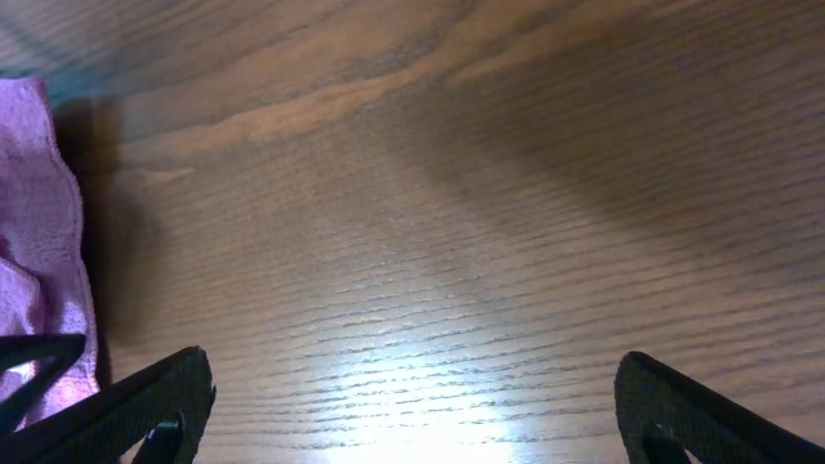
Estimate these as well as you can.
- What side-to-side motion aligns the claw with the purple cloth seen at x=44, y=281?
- 21.0 centimeters to the left
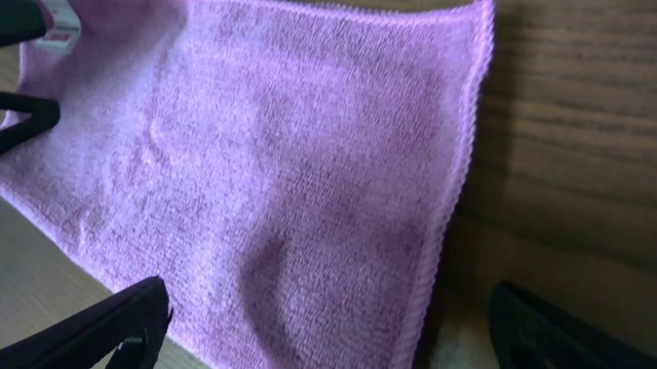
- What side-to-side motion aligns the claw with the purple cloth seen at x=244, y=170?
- 3.5 centimeters to the left
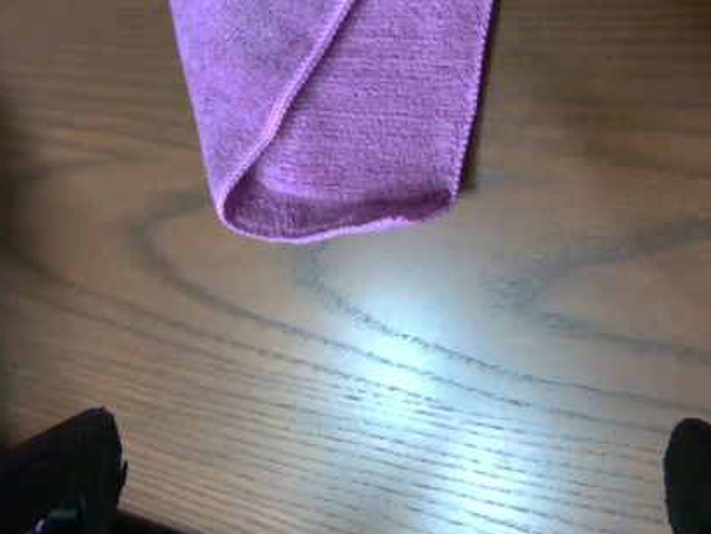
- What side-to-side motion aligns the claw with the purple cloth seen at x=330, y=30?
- 2.4 centimeters to the left
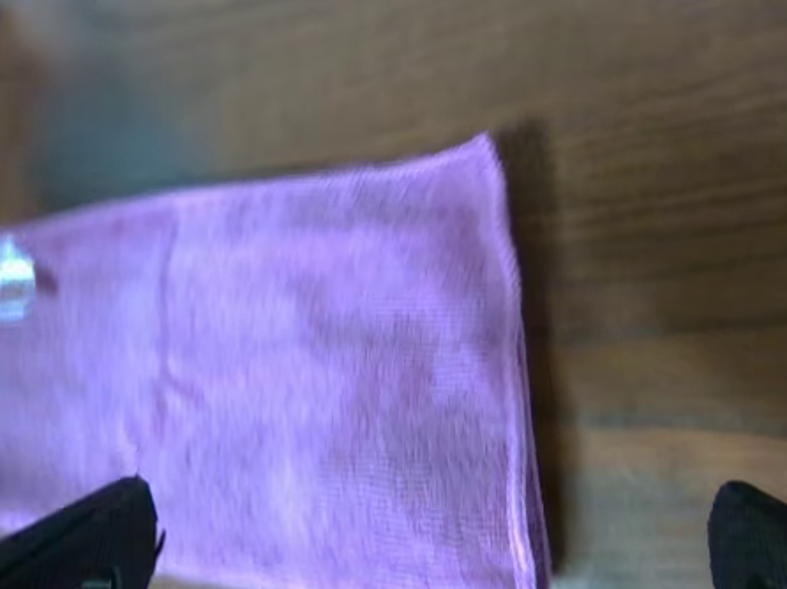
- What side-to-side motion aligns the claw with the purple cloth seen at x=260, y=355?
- 6.5 centimeters to the left
